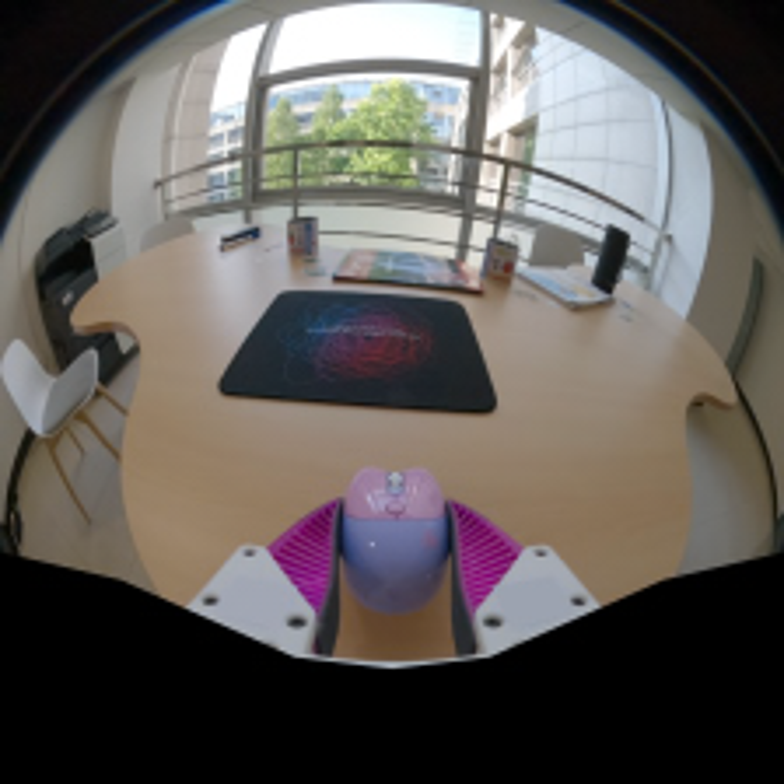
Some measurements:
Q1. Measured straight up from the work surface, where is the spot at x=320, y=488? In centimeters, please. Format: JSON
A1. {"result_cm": 0}

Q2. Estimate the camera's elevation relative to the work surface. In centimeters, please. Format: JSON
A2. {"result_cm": 21}

